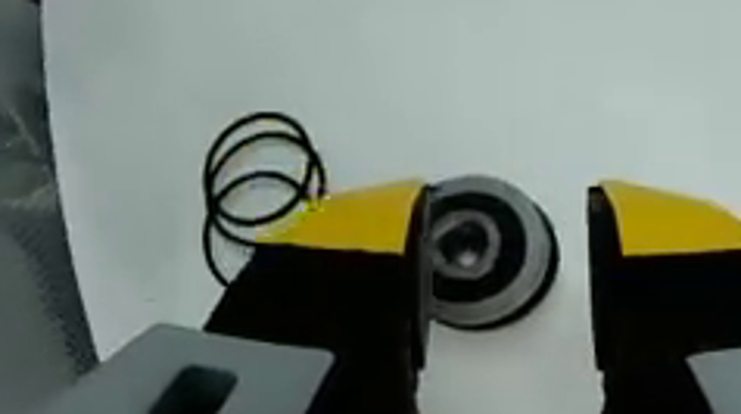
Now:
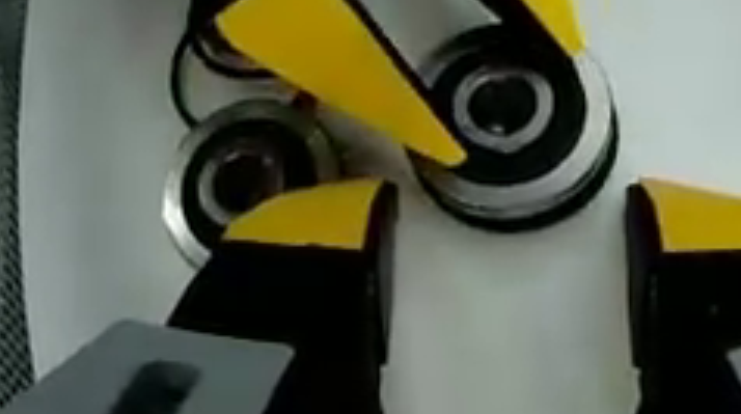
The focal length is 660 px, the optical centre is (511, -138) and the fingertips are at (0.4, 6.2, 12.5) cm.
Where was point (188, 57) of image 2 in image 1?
[213, 233]
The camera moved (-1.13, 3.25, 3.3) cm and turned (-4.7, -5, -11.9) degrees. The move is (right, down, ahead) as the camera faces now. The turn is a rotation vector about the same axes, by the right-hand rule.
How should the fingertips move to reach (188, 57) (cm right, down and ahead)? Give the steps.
Match in image 1: (213, 233)
Lens distortion: too large to triangulate
Estimated depth ≈ 15.6 cm
Right of the camera ≈ -8.6 cm
Down from the camera ≈ 5.2 cm
Offset = (right, down, depth) - fingertips = (-8.6, 5.2, 15.6) - (0.4, 6.2, 12.5) = (-9.0, -1.0, 3.1) cm
Is that point where the fingertips would close? no
